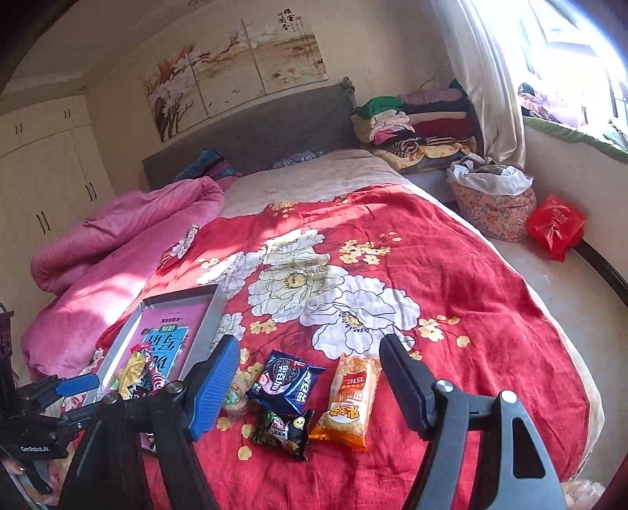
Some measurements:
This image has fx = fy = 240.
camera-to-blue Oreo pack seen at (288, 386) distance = 21.4 centimetres.
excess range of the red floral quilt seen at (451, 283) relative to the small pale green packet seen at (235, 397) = 5.8 centimetres.
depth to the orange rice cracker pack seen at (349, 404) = 18.4 centimetres.
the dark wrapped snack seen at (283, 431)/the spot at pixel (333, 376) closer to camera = The dark wrapped snack seen at (283, 431).
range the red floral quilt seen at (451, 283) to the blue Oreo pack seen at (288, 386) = 23.9 centimetres.
